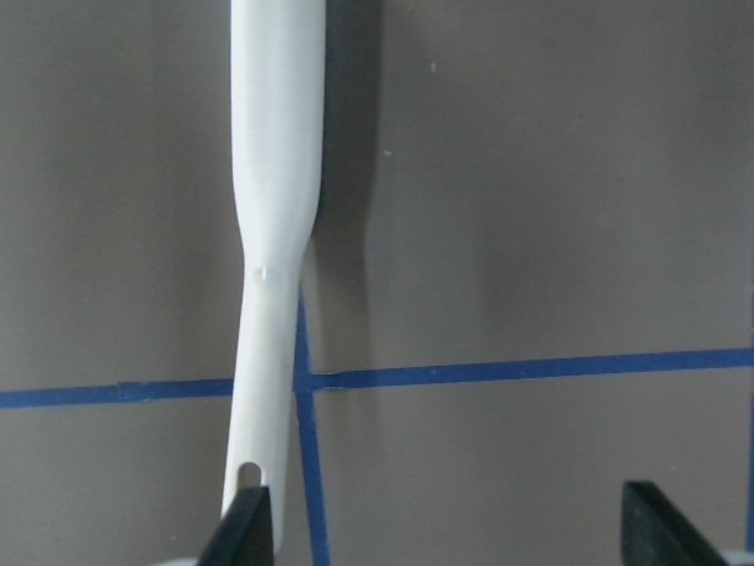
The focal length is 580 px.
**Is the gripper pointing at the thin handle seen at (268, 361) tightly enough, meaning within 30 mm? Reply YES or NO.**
NO

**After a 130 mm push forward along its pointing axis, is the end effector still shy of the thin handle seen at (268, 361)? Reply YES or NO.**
NO

